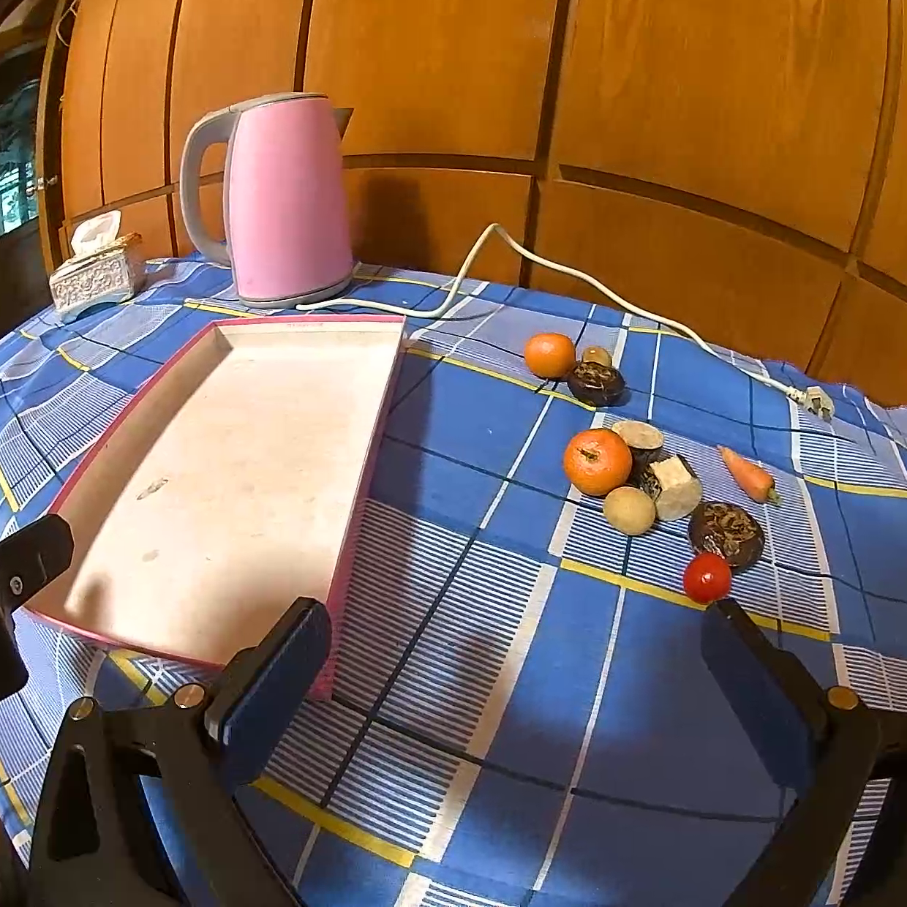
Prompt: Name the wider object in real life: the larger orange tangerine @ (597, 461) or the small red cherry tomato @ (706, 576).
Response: the larger orange tangerine

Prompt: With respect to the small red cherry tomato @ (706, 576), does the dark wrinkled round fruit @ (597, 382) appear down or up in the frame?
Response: up

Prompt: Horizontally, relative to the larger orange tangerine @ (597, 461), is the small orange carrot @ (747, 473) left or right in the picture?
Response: right

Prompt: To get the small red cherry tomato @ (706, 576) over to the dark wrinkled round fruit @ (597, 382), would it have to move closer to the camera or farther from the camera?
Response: farther

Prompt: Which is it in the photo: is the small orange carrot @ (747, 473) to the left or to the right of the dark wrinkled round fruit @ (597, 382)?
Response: right

